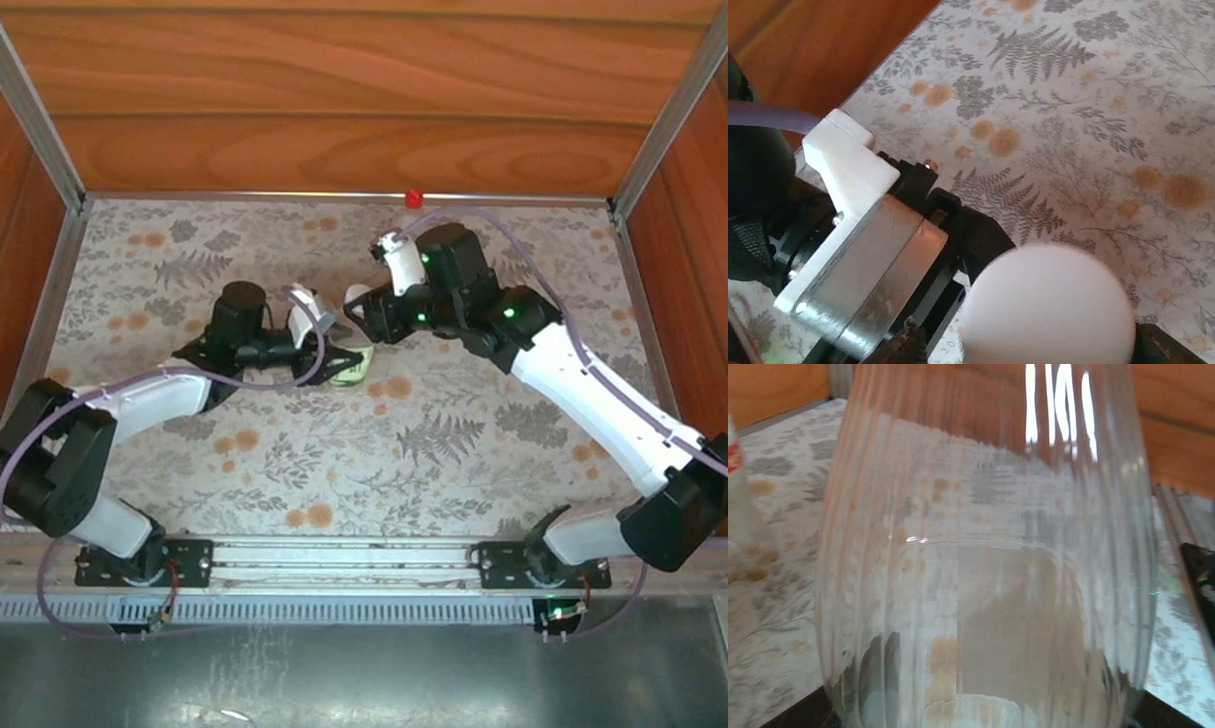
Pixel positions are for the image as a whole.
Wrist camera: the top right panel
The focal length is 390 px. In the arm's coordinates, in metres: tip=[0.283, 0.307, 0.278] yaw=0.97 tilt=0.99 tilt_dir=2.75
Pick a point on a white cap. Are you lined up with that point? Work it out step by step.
White cap: pixel (1047, 336)
Spot straight below the gripper: (1027, 345)
Gap right in the image ≈ 0.009 m
Gap up in the image ≈ -0.001 m
Image right, in the arm's axes = (cos(yaw), sin(yaw)) = (cos(0.97), sin(0.97)) = (0.565, 0.825)
Image up, in the arm's axes = (-sin(yaw), cos(yaw)) = (-0.825, 0.565)
Move = gap right × image right + gap up × image up = 0.009 × (0.565, 0.825) + (-0.001) × (-0.825, 0.565) = (0.006, 0.007) m
New position = tip + move = (0.283, 0.307) + (0.006, 0.007) = (0.289, 0.314) m
Length of the move = √(0.006² + 0.007²) = 0.009 m
Lined up (within 0.02 m)? 0.009 < 0.02, so yes
